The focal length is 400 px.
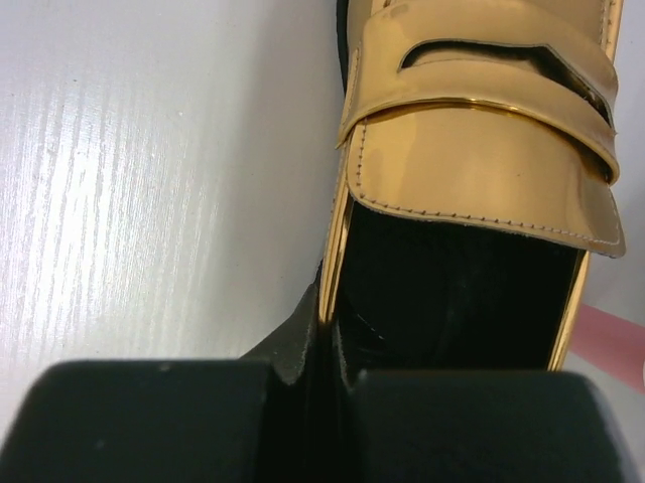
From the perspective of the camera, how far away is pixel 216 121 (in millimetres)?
149

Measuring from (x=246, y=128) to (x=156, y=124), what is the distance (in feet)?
0.106

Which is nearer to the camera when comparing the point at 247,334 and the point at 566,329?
the point at 566,329

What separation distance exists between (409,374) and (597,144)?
0.093 metres

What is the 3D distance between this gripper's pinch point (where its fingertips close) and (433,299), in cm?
4.2

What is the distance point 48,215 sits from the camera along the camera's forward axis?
142 mm

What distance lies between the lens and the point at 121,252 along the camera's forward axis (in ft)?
0.505

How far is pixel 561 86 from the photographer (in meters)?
0.097

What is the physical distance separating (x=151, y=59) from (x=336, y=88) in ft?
0.224

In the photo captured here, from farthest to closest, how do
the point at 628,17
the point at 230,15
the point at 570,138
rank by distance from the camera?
the point at 628,17
the point at 230,15
the point at 570,138

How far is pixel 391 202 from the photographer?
0.090 m

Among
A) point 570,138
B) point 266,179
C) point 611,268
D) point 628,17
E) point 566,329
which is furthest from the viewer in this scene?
point 611,268

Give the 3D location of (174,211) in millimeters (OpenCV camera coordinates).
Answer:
(-60, -12, 155)

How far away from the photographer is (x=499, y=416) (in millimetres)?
32

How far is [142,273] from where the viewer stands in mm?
159

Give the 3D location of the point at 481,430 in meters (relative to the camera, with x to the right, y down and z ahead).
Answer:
(0.012, 0.015, 0.031)

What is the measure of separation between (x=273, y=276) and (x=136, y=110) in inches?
3.36

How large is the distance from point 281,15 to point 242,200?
2.79 inches

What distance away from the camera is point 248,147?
15.6cm

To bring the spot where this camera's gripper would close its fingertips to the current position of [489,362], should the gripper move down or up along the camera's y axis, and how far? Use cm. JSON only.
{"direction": "down", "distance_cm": 2.4}

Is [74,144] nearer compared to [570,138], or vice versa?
[570,138]

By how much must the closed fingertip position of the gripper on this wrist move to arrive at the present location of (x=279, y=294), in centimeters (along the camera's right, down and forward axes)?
(-2.1, 0.5, 3.3)

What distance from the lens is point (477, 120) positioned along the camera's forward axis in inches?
3.63

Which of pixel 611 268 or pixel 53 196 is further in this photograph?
pixel 611 268

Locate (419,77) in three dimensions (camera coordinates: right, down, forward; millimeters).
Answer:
(22, -40, 96)

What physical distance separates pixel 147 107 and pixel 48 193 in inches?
1.85

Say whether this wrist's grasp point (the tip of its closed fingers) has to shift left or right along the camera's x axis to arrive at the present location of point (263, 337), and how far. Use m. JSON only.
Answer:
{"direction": "left", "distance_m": 0.029}
